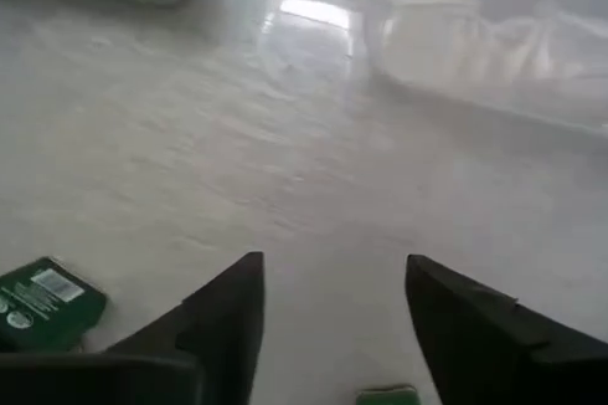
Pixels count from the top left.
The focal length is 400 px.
Advance the TCP 4 centimetres along its approach direction: would it remain short of the green label? Return a boolean. True
Horizontal and vertical move so the jaws point at the green label? 18.2 centimetres to the left, 8.7 centimetres down
